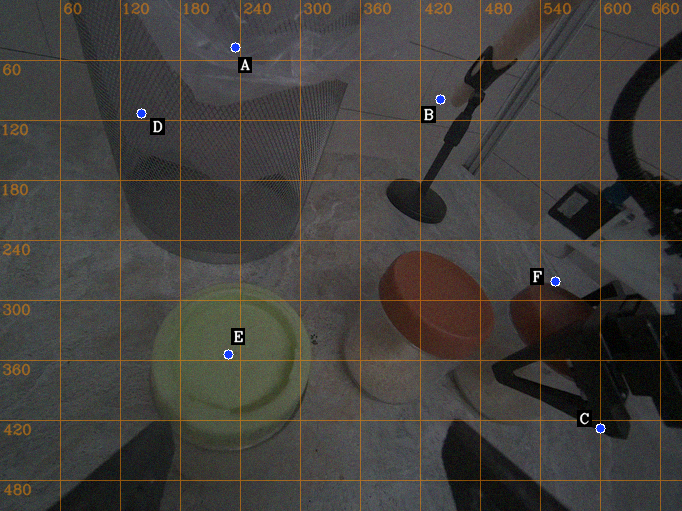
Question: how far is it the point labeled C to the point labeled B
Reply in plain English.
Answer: 64.2 cm

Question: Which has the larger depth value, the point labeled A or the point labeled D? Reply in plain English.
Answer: The point labeled D, by depth.

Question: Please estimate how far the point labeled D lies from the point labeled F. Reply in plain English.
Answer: The distance is about 60.7 cm.

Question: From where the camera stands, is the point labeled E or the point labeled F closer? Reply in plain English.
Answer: It looks like the point labeled E is nearer.

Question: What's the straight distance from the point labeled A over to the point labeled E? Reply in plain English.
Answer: My estimate is 15.8 cm.

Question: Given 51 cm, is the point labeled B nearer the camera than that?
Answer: no

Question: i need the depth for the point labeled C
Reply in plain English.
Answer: About 19.9 cm from the camera.

